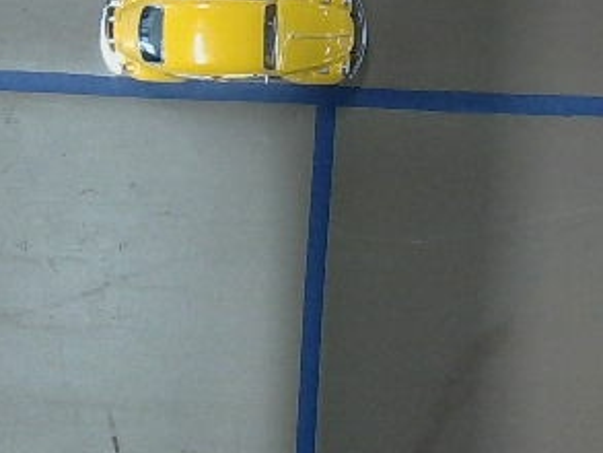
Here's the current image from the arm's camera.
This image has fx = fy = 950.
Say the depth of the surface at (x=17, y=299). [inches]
19.5 inches

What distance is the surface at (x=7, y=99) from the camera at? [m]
0.467 metres

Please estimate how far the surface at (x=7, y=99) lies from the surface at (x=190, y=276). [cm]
13.0 centimetres

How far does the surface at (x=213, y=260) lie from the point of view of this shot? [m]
0.495 metres

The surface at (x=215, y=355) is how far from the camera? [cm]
50.9 centimetres

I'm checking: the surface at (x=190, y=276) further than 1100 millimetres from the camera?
no

